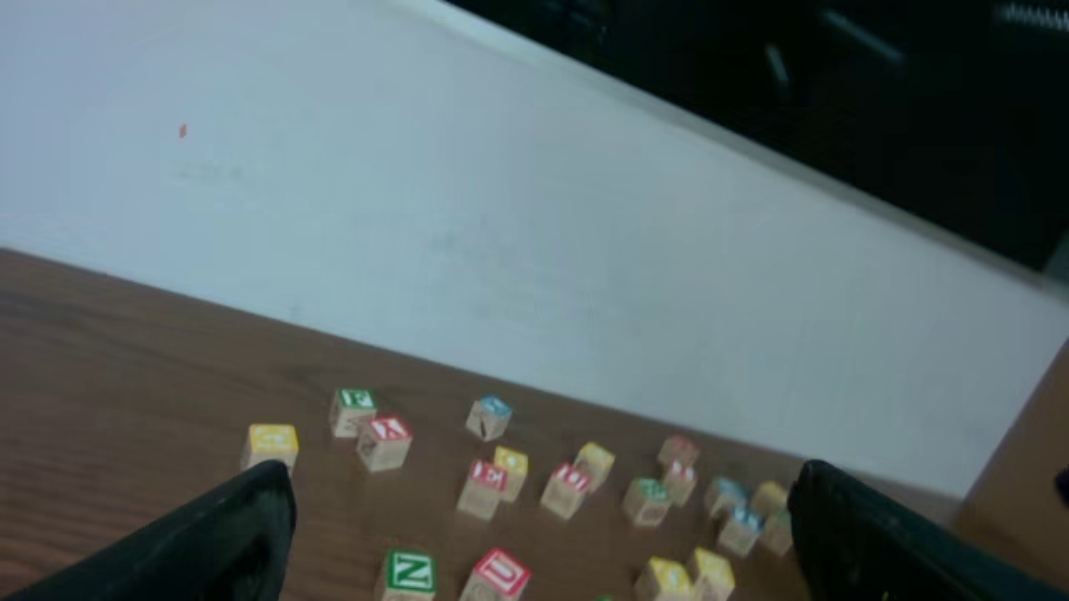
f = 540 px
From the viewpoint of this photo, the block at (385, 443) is 42.7 cm away.
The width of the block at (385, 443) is 4.2 cm.
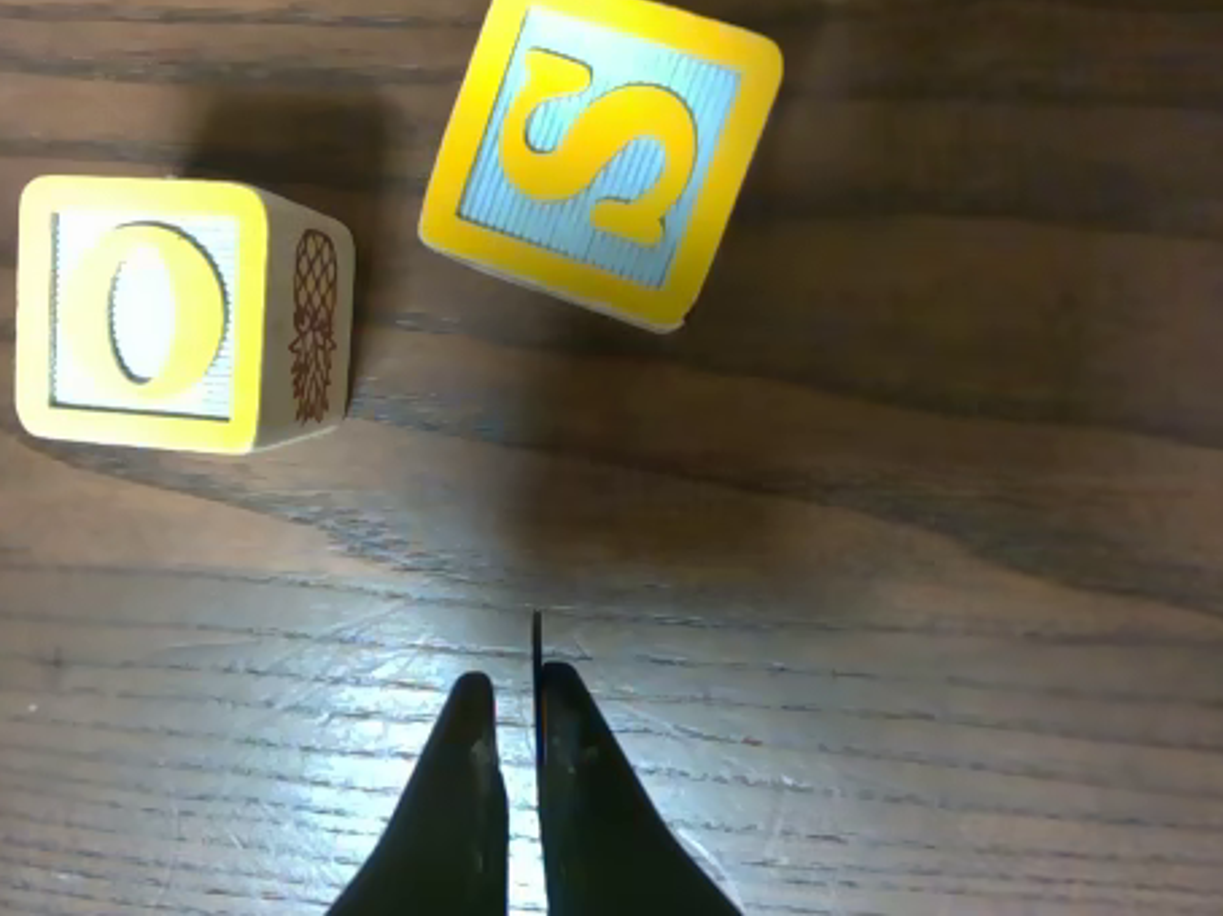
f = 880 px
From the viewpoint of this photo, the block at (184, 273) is 9.5 cm away.
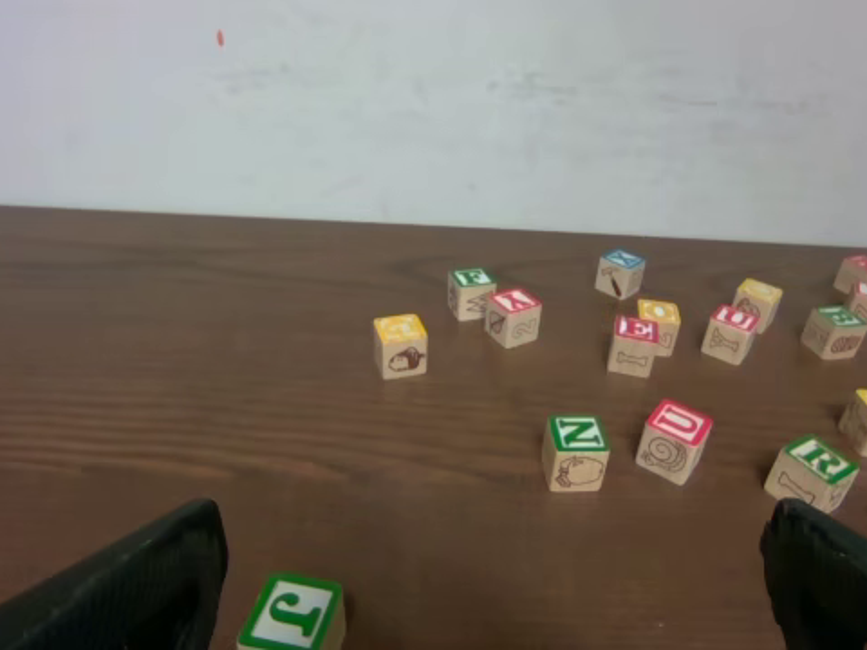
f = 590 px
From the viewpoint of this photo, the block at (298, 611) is 21.9 cm away.
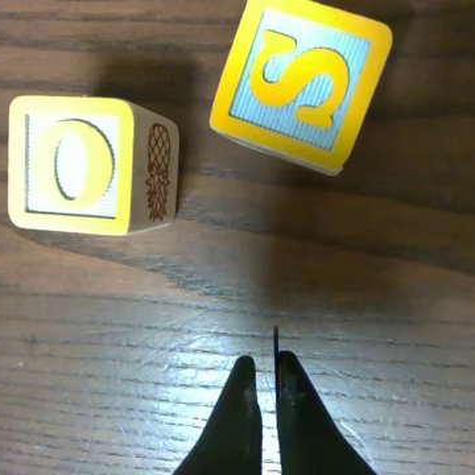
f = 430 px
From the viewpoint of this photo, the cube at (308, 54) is 8.4 cm away.
